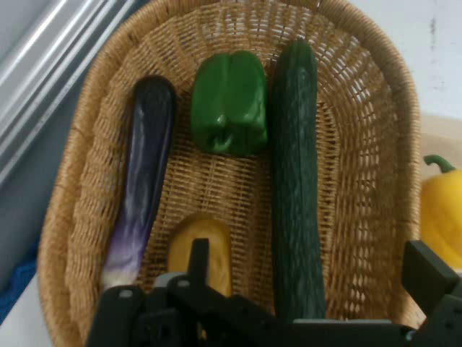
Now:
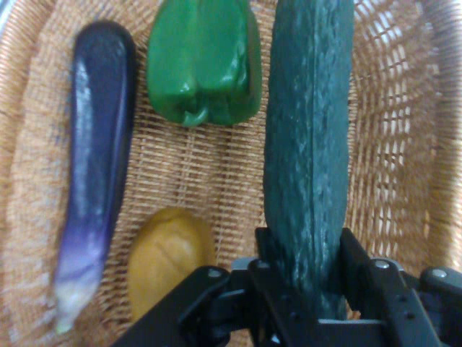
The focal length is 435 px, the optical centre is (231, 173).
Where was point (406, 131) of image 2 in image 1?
[377, 163]
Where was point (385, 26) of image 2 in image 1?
[358, 89]
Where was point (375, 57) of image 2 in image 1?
[352, 111]
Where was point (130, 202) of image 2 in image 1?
[162, 213]
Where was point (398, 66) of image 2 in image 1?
[369, 117]
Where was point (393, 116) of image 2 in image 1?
[367, 152]
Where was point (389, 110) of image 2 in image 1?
[363, 148]
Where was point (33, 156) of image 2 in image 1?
[94, 170]
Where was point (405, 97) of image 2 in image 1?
[375, 138]
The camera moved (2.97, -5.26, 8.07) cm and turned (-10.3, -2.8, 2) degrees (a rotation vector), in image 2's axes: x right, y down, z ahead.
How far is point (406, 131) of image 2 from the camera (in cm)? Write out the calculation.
In image 1: (377, 163)
Lens distortion: small
With the camera's turn undone = (377, 163) rotated by (10.3, 2.8, -2) degrees = (403, 77)
Disparity in y = 77 - 131 = -54 px
Pixels from centre = 77 - 173 = -96 px
Depth = (focal length * move down - pixels from centre * move ahead) / disparity = (435 * (-5.26) - (-96) * 8.07) / (-54) = (-2288.1 - (-774.72)) / (-54) = -1513.38 / (-54) = 28.0 cm
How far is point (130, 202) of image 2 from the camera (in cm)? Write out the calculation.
In image 1: (162, 213)
Lens distortion: small
With the camera's turn undone = (162, 213) rotated by (10.3, 2.8, -2) degrees = (184, 137)
Disparity in y = 137 - 202 = -65 px
Pixels from centre = 137 - 173 = -36 px
Depth = (focal length * move down - pixels from centre * move ahead) / disparity = (435 * (-5.26) - (-36) * 8.07) / (-65) = (-2288.1 - (-290.52)) / (-65) = -1997.58 / (-65) = 30.7 cm
